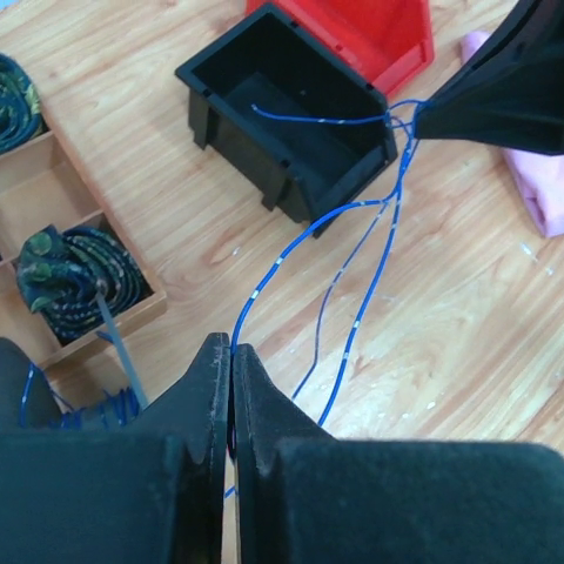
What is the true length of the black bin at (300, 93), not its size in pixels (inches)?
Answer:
roughly 7.2 inches
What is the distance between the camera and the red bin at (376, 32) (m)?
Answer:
roughly 0.538 metres
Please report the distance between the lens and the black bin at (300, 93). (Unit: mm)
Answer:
roughly 501 millimetres
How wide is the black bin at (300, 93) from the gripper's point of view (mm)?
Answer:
roughly 129 millimetres
